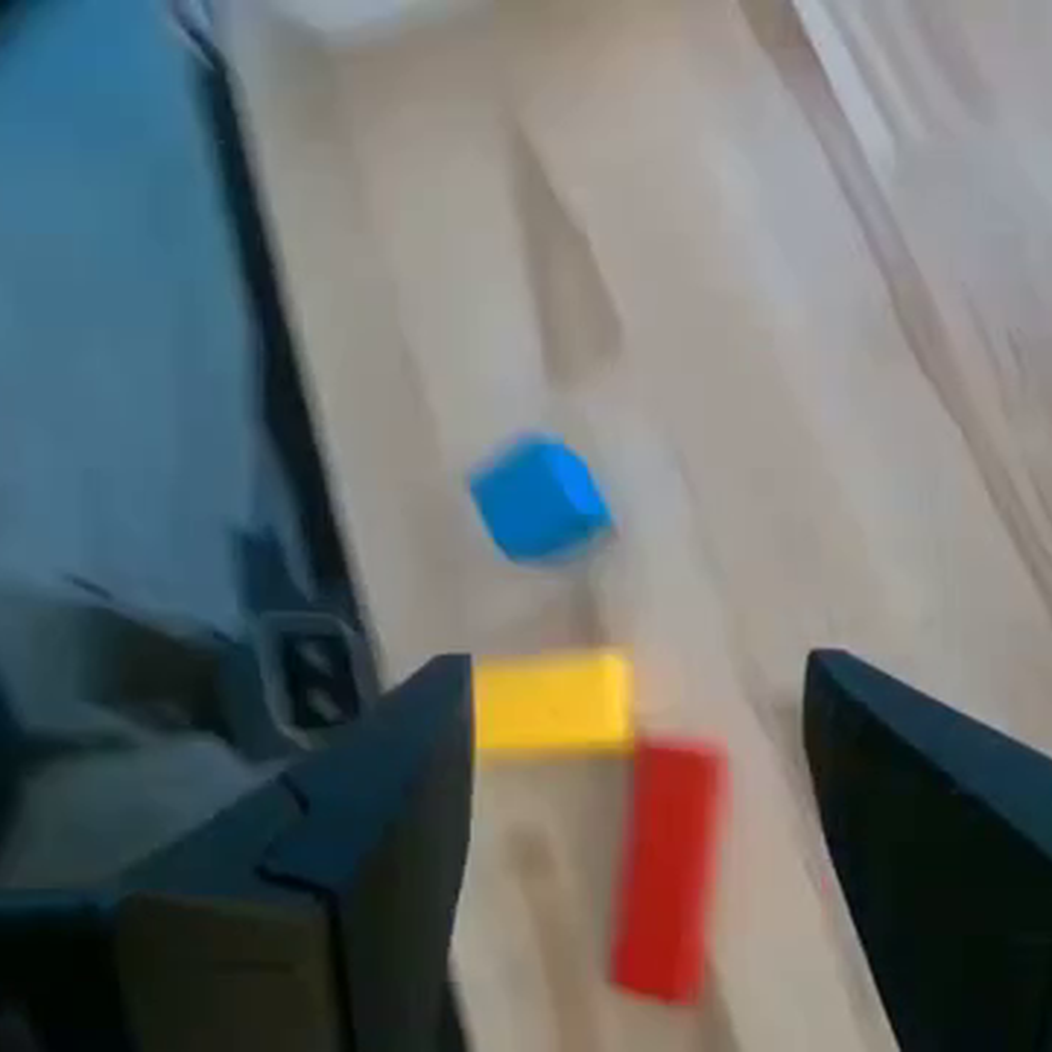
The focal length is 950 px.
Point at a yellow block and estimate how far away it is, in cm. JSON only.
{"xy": [556, 696], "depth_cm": 30.8}
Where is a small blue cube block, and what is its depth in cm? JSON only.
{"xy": [530, 486], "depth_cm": 30.5}
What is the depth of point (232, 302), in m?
0.42
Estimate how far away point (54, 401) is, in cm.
47.4
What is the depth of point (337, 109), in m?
0.41
